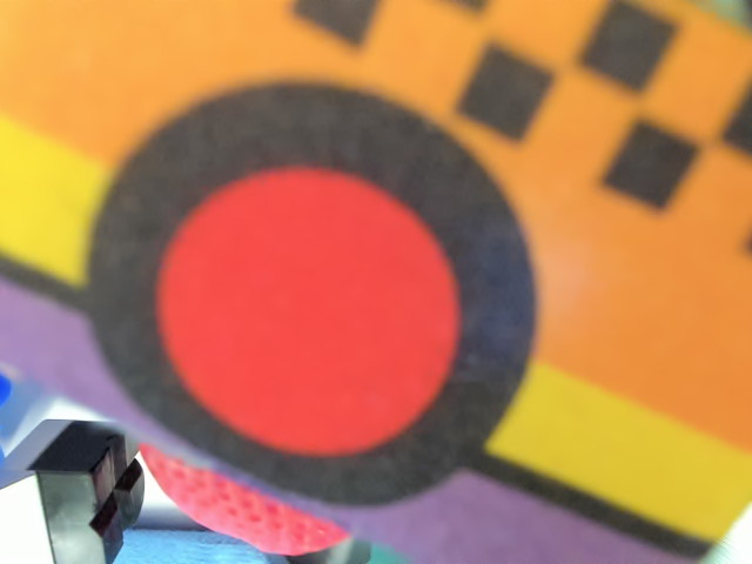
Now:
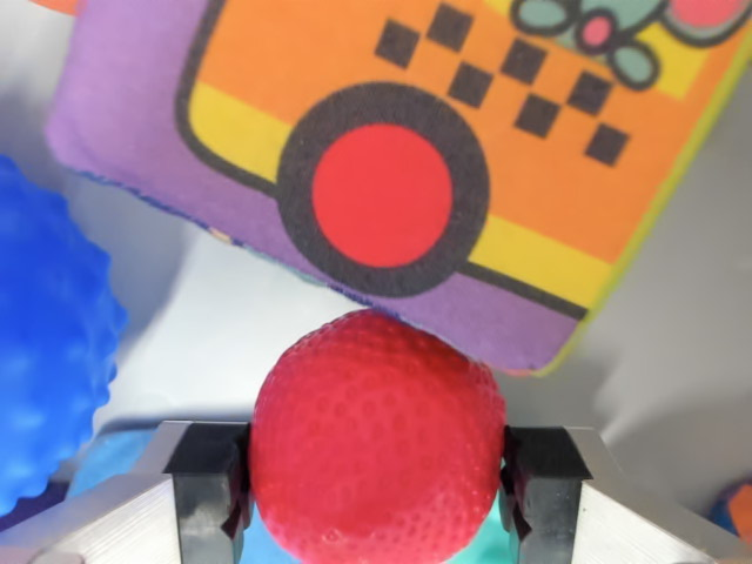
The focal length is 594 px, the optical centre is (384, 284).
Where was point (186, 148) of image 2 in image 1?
out of view
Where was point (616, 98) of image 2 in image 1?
out of view
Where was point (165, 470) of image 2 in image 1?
on the gripper
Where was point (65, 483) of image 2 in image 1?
out of view
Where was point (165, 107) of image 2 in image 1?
out of view
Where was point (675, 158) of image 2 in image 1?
out of view
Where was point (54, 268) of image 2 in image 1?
out of view
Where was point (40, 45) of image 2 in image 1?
out of view
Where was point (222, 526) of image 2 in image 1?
moved
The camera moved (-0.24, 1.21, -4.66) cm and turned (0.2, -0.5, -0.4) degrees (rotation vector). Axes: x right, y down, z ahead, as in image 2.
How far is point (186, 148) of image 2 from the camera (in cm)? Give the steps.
In image 1: out of view, so can't triangulate
Estimated depth: about 7.2 cm
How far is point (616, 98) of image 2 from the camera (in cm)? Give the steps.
In image 1: out of view, so can't triangulate
Estimated depth: about 6.7 cm
